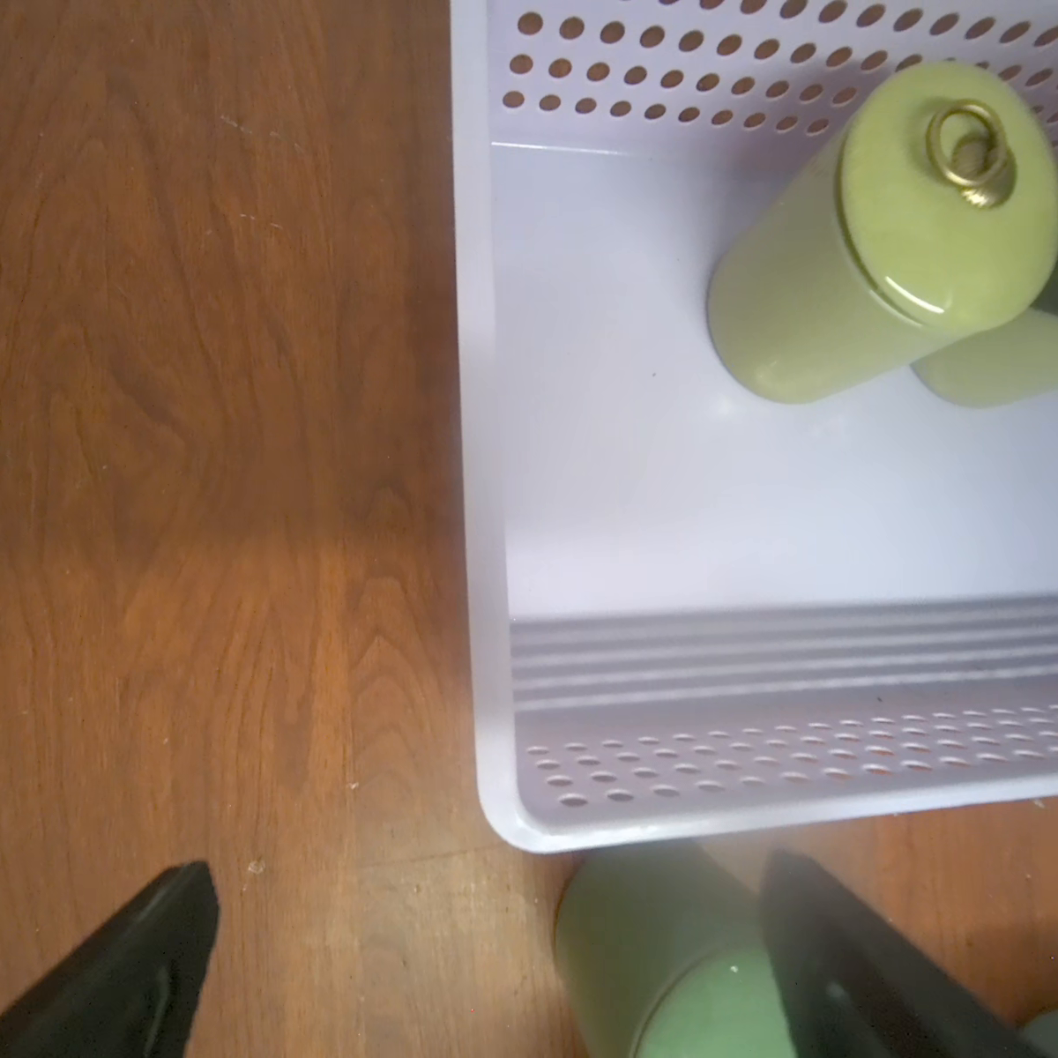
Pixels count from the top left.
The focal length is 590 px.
Comparing the basket and the canister at (903,248), the more distant object is the basket.
The actual distance between the basket at (873,600) and the canister at (903,248) is close to 0.148 m.
The breadth of the canister at (903,248) is about 0.074 m.
